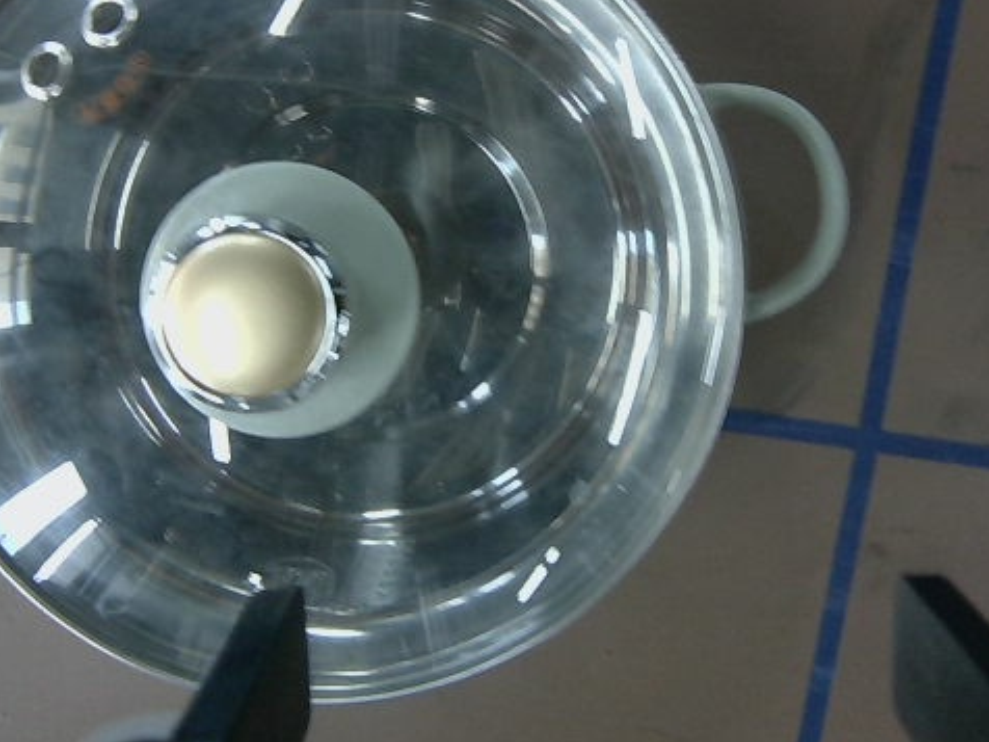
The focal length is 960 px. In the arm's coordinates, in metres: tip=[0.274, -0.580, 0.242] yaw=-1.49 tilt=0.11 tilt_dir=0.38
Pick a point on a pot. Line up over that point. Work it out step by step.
Pot: at (314, 267)
Spot straight below the gripper: (570, 392)
Gap right in the image ≈ -0.059 m
Gap up in the image ≈ 0.056 m
Image right, in the arm's axes = (cos(yaw), sin(yaw)) = (cos(-1.49), sin(-1.49)) = (0.081, -0.997)
Image up, in the arm's axes = (-sin(yaw), cos(yaw)) = (0.997, 0.081)
Move = gap right × image right + gap up × image up = -0.059 × (0.081, -0.997) + 0.056 × (0.997, 0.081) = (0.051, 0.063) m
Target = tip + move = (0.274, -0.580) + (0.051, 0.063) = (0.325, -0.517) m
Length of the move = √(0.051² + 0.063²) = 0.081 m
Already lined up (within 0.02 m)? 0.081 ≥ 0.02, so no
